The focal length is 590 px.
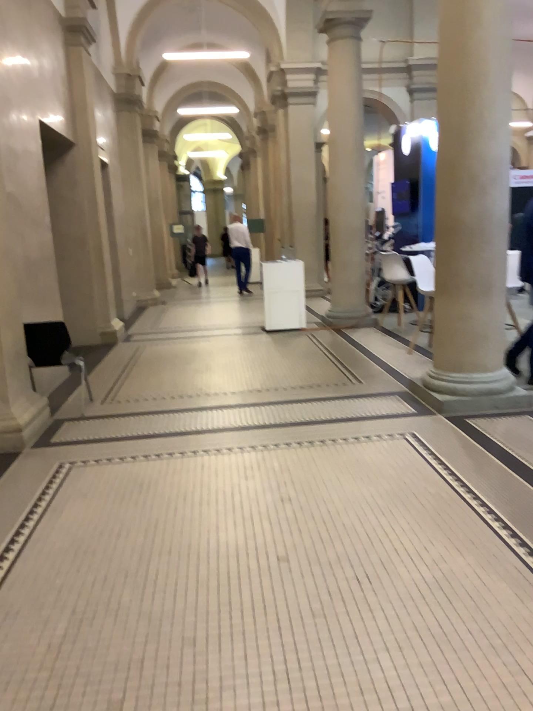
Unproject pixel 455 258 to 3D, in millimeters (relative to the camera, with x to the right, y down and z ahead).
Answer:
(1431, -673, 4453)

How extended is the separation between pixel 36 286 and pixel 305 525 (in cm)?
305

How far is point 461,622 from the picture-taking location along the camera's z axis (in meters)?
2.18

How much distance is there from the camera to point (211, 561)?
2674 mm

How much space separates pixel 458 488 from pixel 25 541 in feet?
7.49

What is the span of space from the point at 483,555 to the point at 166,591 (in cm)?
138

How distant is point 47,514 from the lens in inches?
127

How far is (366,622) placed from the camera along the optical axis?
220 centimetres

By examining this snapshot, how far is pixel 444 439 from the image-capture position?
4012mm

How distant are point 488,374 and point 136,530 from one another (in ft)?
9.57

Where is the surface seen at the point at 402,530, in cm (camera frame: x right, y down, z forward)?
(66, 88, 285)

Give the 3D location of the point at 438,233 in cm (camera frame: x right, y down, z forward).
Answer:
(131, -87, 447)

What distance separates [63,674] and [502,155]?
412 centimetres

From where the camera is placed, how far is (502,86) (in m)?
4.20

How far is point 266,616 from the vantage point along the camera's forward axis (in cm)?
226

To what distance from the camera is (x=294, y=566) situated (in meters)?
2.60

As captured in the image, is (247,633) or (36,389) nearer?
(247,633)

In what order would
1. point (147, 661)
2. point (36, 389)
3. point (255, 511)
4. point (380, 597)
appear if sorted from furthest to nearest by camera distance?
point (36, 389), point (255, 511), point (380, 597), point (147, 661)

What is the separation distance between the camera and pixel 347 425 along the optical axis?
4.42 meters

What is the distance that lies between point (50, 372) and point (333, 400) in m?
2.32

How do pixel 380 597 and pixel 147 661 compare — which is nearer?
pixel 147 661

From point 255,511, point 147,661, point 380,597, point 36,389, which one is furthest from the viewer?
point 36,389
